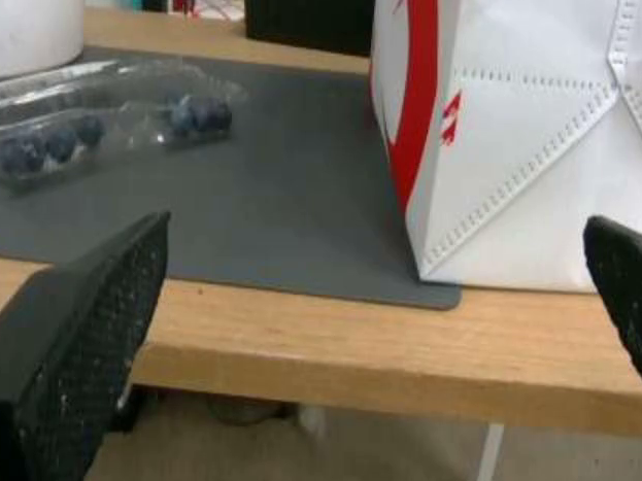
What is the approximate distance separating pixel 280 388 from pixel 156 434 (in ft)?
3.321

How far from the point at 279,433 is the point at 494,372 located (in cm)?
100.3

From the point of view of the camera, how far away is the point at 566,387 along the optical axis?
0.773 ft

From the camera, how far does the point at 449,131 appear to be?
10.08 inches

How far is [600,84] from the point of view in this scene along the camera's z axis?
0.253 metres

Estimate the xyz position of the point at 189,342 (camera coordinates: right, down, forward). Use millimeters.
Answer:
(-65, 37, 248)

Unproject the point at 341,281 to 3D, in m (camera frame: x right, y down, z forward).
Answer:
(0.012, 0.018, 0.291)

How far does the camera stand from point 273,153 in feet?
1.385

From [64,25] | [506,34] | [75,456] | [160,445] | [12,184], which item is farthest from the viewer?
[160,445]

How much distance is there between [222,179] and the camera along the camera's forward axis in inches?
14.93

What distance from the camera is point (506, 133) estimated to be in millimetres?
258

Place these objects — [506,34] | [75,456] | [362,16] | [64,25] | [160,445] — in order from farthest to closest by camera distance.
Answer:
[160,445], [362,16], [64,25], [506,34], [75,456]

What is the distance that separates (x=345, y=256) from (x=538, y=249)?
0.113m

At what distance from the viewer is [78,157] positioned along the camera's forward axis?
38.3 cm

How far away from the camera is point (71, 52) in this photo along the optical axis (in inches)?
22.38

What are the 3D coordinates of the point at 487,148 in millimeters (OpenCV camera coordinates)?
(88, -36, 260)

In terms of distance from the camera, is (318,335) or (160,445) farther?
(160,445)

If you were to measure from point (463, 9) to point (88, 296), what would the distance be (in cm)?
20.5

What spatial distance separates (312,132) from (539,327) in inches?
10.17

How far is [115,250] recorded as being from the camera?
0.323 ft

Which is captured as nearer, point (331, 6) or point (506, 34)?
point (506, 34)

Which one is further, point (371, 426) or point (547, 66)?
point (371, 426)

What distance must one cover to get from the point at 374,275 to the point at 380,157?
0.152m
